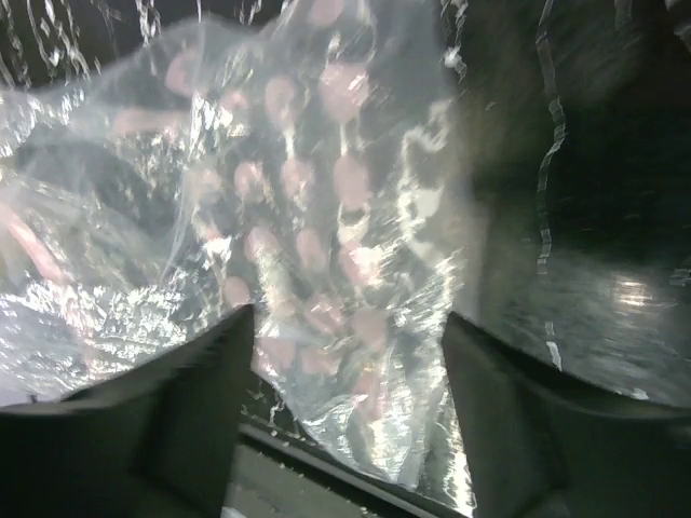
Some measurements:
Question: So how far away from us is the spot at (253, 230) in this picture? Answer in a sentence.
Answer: The spot at (253, 230) is at a depth of 27.2 cm.

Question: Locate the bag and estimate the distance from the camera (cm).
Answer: (346, 269), 23.8 cm

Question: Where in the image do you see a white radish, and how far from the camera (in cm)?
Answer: I can't see the white radish here.

